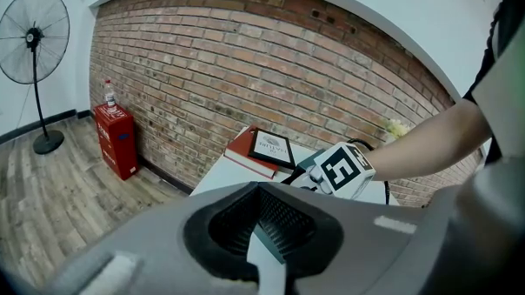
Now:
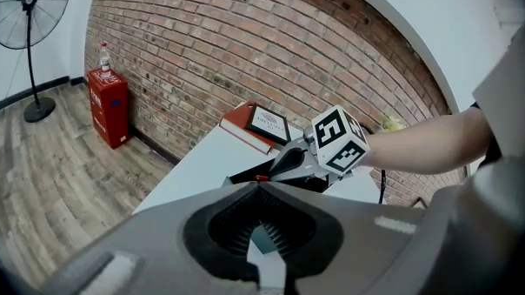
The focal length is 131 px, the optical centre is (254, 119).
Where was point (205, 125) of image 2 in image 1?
[212, 152]
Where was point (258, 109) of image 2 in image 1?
[260, 133]
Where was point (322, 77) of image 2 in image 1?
[319, 93]
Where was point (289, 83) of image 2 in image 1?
[287, 104]
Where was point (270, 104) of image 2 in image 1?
[272, 126]
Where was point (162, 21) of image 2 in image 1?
[160, 56]
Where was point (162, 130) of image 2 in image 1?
[170, 160]
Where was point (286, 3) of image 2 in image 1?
[273, 28]
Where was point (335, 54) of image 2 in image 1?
[327, 69]
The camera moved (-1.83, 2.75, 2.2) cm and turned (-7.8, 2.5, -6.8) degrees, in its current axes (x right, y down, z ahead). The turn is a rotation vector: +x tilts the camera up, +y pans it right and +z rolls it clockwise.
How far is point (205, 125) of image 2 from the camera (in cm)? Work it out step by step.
Match in image 1: (212, 152)
Lens distortion: small
Corrected for the turn = (212, 152) rotated by (7.8, -2.5, 6.8) degrees = (204, 128)
Shift in y = 128 - 125 = 3 px, too small to triangulate
Depth ~ 76.9 cm
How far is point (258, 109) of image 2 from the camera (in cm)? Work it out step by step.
Match in image 1: (260, 133)
Lens distortion: small
Corrected for the turn = (260, 133) rotated by (7.8, -2.5, 6.8) degrees = (254, 115)
Shift in y = 115 - 109 = 6 px, too small to triangulate
Depth ~ 51.8 cm
